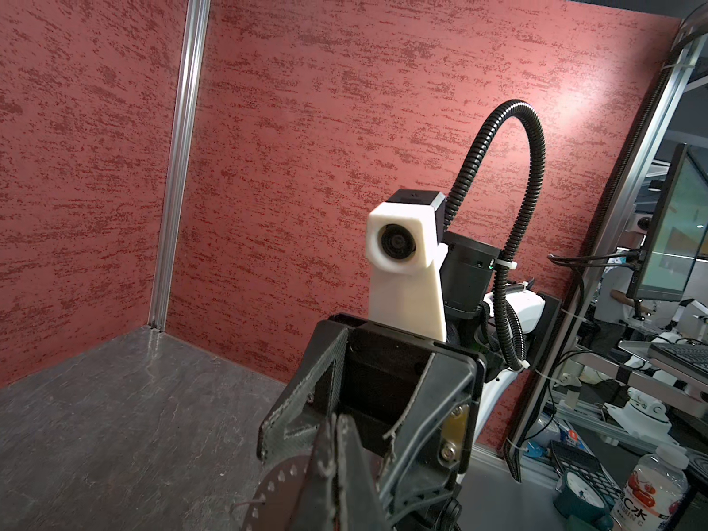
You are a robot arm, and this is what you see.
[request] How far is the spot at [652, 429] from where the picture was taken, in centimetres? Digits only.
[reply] 102.9
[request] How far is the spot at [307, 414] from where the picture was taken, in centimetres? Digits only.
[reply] 15.1
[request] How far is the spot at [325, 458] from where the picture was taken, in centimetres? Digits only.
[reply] 7.5
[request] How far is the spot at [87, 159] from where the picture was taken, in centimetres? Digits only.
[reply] 56.1
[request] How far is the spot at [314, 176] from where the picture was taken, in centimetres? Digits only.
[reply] 74.7
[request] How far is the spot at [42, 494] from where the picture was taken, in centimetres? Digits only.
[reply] 38.6
